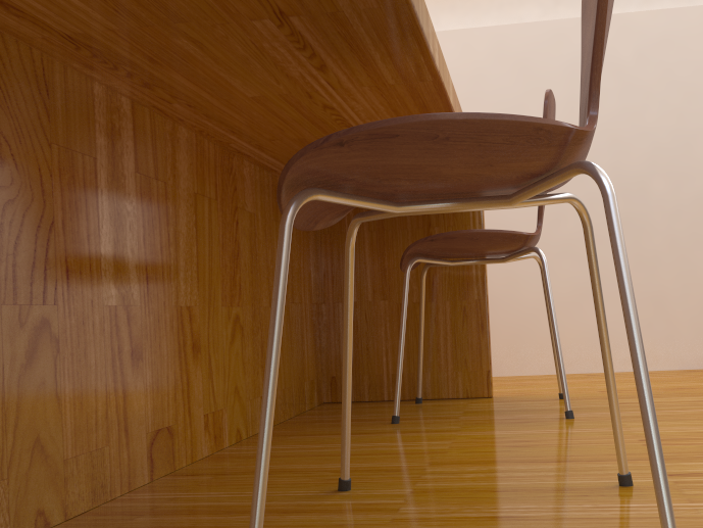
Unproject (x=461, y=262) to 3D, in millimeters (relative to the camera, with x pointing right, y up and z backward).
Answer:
(252, 2, -2059)

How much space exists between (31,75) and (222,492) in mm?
578

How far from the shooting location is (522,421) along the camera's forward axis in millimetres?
1810

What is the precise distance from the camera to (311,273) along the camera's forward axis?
237cm

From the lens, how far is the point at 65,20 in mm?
990

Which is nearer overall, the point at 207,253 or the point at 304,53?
the point at 304,53

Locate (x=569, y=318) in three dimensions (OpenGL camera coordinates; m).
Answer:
(0.74, -0.18, -3.04)

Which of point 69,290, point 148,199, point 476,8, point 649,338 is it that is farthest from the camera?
point 476,8

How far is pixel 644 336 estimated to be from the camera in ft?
9.82

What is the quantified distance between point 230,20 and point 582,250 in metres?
2.24

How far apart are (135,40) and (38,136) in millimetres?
160

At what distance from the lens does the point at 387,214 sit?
1.01 m

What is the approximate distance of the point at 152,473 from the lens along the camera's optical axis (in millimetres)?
1326

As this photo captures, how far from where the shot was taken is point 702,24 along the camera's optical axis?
9.87 ft

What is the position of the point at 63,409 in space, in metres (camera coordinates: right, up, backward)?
(-0.35, -0.17, -1.09)

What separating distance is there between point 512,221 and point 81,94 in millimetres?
2111

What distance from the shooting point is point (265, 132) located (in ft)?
5.26

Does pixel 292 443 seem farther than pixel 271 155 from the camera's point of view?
No

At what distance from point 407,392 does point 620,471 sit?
4.20 ft

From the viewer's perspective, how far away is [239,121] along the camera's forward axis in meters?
1.50

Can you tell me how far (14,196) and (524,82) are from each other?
2370mm

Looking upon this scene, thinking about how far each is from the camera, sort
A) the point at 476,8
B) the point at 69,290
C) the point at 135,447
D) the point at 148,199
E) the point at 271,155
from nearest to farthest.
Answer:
the point at 69,290, the point at 135,447, the point at 148,199, the point at 271,155, the point at 476,8

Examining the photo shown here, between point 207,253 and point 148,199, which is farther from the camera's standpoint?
point 207,253
